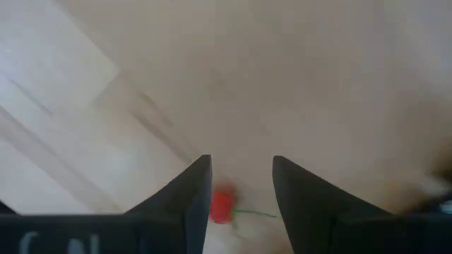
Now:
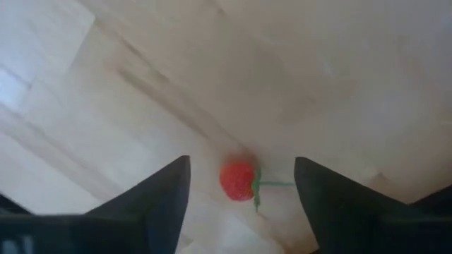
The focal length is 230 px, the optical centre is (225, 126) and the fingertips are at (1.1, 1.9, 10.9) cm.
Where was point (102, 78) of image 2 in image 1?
[117, 116]
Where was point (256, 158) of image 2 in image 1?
[237, 190]
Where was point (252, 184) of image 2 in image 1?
[231, 211]
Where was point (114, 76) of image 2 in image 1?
[128, 116]
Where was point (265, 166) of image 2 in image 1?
[244, 197]
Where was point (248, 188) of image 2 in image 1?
[228, 214]
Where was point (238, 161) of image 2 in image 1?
[220, 191]
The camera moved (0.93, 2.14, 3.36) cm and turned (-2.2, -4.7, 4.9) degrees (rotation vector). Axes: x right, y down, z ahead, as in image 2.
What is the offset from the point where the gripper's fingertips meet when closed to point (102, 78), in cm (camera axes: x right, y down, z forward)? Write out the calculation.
In image 1: (117, 116)
Lens distortion: small
Corrected for the turn = (117, 116) rotated by (2.2, 4.7, -4.9) degrees = (138, 116)
Parallax in y = 116 - 78 = 38 px
Pixels from centre = 116 - 126 = -10 px
Depth = (focal length * move down - pixels from centre * move ahead) / parallax = (230 * 2.14 - (-10) * 3.36) / 38 = (492.2 - (-33.6)) / 38 = 525.8 / 38 = 13.8 cm
Right of the camera = (x - centre x) * depth / focal length = (102 - 225) * 13.8 / 230 = -7.4 cm
Down from the camera = (y - centre y) * depth / focal length = (78 - 126) * 13.8 / 230 = -2.9 cm
Offset = (right, down, depth) - fingertips = (-7.4, -2.9, 13.8) - (1.1, 1.9, 10.9) = (-8.5, -4.8, 2.9) cm
Is that point where the fingertips would close? no
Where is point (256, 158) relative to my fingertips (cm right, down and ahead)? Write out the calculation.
In image 1: (237, 190)
Lens distortion: small
Corrected for the turn = (237, 190) rotated by (2.2, 4.7, -4.9) degrees = (261, 179)
Parallax in y = 179 - 158 = 21 px
Pixels from centre = 179 - 126 = 53 px
Depth = (focal length * move down - pixels from centre * move ahead) / parallax = (230 * 2.14 - 53 * 3.36) / 21 = (492.2 - 178.08) / 21 = 314.12 / 21 = 15.0 cm
Right of the camera = (x - centre x) * depth / focal length = (256 - 225) * 15.0 / 230 = 2.0 cm
Down from the camera = (y - centre y) * depth / focal length = (158 - 126) * 15.0 / 230 = 2.1 cm
Offset = (right, down, depth) - fingertips = (2.0, 2.1, 15.0) - (1.1, 1.9, 10.9) = (0.9, 0.2, 4.1) cm
Is that point where the fingertips would close? no
